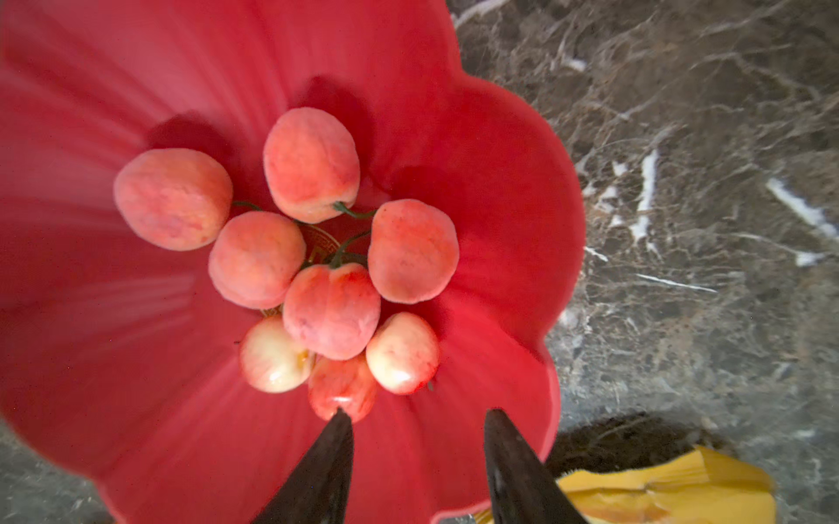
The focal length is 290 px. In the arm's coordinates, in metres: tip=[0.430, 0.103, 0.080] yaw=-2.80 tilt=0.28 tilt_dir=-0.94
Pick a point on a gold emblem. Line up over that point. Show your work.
Gold emblem: pixel (320, 241)
Spot straight below the gripper: (426, 365)
Offset right in the image ≈ -0.060 m
Offset up in the image ≈ 0.047 m
Image right, in the arm's axes = (cos(yaw), sin(yaw)) = (cos(-2.80), sin(-2.80)) = (-0.942, -0.335)
Image up, in the arm's axes = (-sin(yaw), cos(yaw)) = (0.335, -0.942)
Move = offset right × image right + offset up × image up = -0.060 × (-0.942, -0.335) + 0.047 × (0.335, -0.942) = (0.072, -0.024) m
Target = tip + move = (0.430, 0.103) + (0.072, -0.024) = (0.502, 0.079) m
Distance to move = √(0.072² + (-0.024)²) = 0.076 m
Lined up already (within 0.02 m)? 0.076 ≥ 0.02, so no
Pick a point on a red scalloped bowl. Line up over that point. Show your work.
Red scalloped bowl: pixel (136, 409)
Spot straight below the gripper: (426, 365)
Offset right in the image ≈ -0.151 m
Offset up in the image ≈ -0.032 m
Image right, in the arm's axes = (cos(yaw), sin(yaw)) = (cos(-2.80), sin(-2.80)) = (-0.942, -0.335)
Image up, in the arm's axes = (-sin(yaw), cos(yaw)) = (0.335, -0.942)
Move = offset right × image right + offset up × image up = -0.151 × (-0.942, -0.335) + (-0.032) × (0.335, -0.942) = (0.132, 0.081) m
Target = tip + move = (0.430, 0.103) + (0.132, 0.081) = (0.562, 0.184) m
Distance to move = √(0.132² + 0.081²) = 0.155 m
Lined up already (within 0.02 m)? 0.155 ≥ 0.02, so no
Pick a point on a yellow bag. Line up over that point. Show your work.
Yellow bag: pixel (658, 490)
Spot straight below the gripper: (426, 365)
Offset right in the image ≈ 0.119 m
Offset up in the image ≈ -0.070 m
Image right, in the arm's axes = (cos(yaw), sin(yaw)) = (cos(-2.80), sin(-2.80)) = (-0.942, -0.335)
Image up, in the arm's axes = (-sin(yaw), cos(yaw)) = (0.335, -0.942)
Move = offset right × image right + offset up × image up = 0.119 × (-0.942, -0.335) + (-0.070) × (0.335, -0.942) = (-0.136, 0.026) m
Target = tip + move = (0.430, 0.103) + (-0.136, 0.026) = (0.294, 0.129) m
Distance to move = √((-0.136)² + 0.026²) = 0.138 m
Lined up already (within 0.02 m)? 0.138 ≥ 0.02, so no
